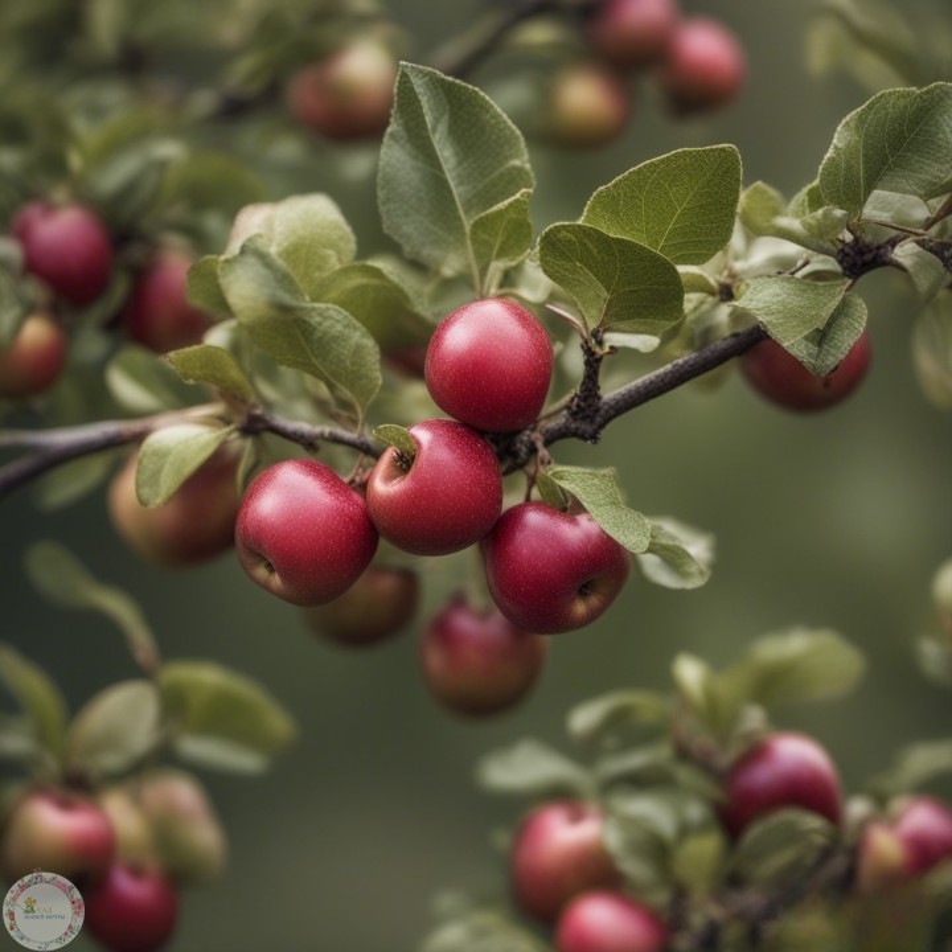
The longest measurement of the green leaf near (451, 175) is around five centimetres.
The span of the green leaf near (451, 175) from edge to edge is four centimetres.
The ripe red apple near (552, 567) measures three centimetres across.
In the real scene, the green leaf near (451, 175) and the ripe red apple near (552, 567) are separated by ten centimetres, point to point.
